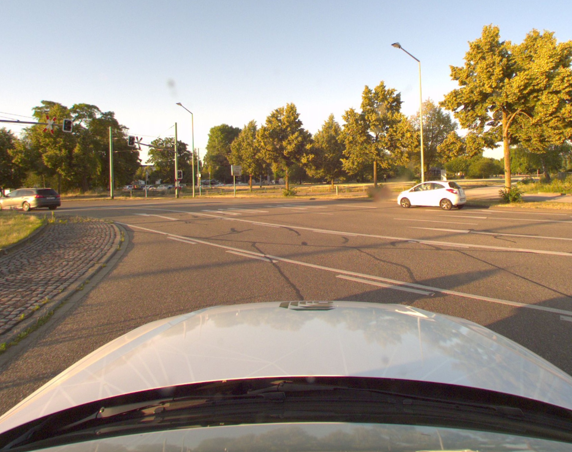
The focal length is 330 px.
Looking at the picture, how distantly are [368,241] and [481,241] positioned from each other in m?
2.73

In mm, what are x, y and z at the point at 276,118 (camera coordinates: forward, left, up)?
(32654, 931, 10937)

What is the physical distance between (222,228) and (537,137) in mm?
16239

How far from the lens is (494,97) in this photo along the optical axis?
54.2ft

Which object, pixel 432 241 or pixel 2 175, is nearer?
pixel 432 241

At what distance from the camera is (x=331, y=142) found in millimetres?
37407

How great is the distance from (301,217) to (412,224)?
479cm

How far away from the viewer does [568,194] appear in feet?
68.6

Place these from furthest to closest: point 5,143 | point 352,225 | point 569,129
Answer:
1. point 5,143
2. point 569,129
3. point 352,225

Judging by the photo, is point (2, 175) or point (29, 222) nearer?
point (29, 222)

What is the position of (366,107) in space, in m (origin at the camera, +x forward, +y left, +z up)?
(24.28, -6.31, 9.03)

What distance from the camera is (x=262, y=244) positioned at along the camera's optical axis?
819 cm

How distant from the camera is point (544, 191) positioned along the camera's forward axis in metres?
23.4

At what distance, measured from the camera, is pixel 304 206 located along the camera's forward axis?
20128mm

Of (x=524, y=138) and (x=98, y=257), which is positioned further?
(x=524, y=138)

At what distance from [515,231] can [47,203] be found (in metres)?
25.2

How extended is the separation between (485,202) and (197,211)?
16435mm

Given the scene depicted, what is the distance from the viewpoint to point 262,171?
153 ft

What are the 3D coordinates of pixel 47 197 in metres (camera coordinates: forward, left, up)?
(21.59, 15.05, 1.90)

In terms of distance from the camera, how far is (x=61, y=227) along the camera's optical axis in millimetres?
11814

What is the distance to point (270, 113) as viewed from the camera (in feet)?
106

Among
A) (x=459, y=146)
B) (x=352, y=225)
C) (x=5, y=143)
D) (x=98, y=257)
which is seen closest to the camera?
(x=98, y=257)

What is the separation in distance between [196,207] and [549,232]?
1821 centimetres
